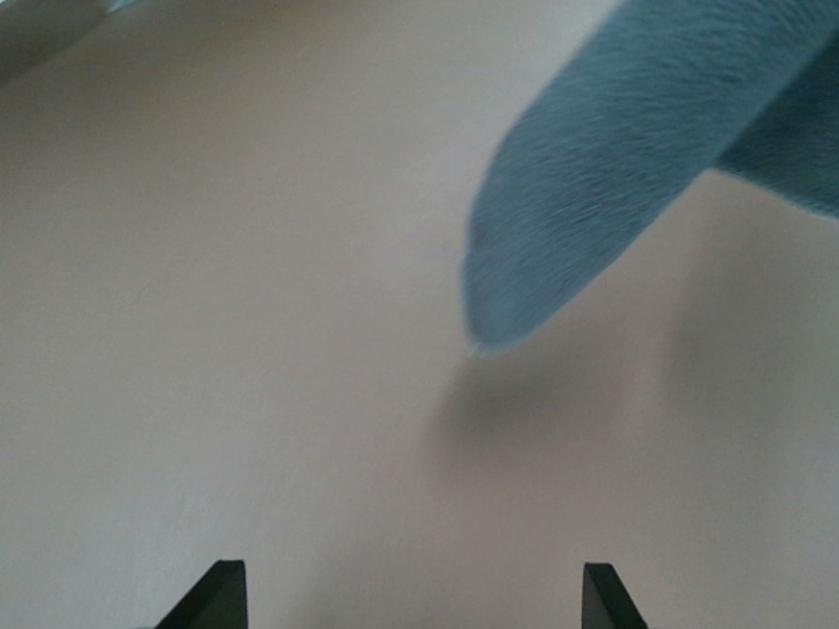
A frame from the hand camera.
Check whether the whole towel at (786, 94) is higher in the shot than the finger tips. yes
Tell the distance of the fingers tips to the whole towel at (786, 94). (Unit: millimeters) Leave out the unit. 205
